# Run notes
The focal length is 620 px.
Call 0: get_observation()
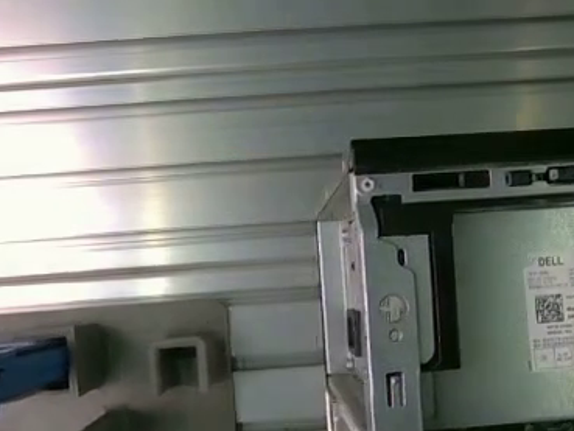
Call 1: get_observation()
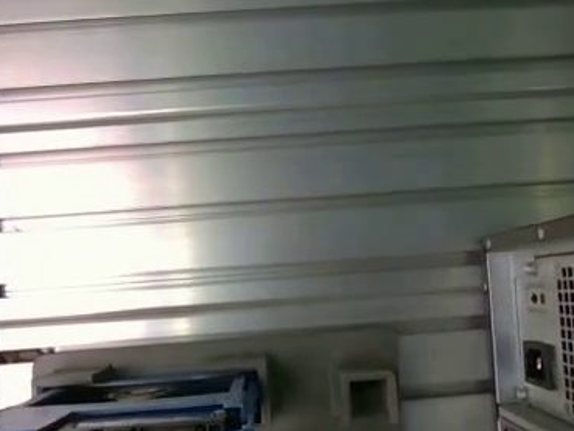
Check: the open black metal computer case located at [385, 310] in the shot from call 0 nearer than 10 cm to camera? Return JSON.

{"estimate": false}

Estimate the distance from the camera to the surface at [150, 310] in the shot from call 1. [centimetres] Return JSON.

{"estimate_cm": 36.9}

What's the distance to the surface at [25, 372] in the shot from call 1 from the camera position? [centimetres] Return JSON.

{"estimate_cm": 36.3}

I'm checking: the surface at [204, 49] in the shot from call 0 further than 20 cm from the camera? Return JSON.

{"estimate": true}

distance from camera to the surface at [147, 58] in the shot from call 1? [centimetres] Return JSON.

{"estimate_cm": 38.7}

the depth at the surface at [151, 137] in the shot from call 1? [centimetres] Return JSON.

{"estimate_cm": 38.1}

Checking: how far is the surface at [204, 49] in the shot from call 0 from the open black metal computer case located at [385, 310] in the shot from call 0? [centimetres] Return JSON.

{"estimate_cm": 24.4}

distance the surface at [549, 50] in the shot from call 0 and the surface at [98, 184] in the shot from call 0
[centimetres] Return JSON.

{"estimate_cm": 29.2}

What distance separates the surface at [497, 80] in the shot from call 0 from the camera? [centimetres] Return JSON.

{"estimate_cm": 38.9}

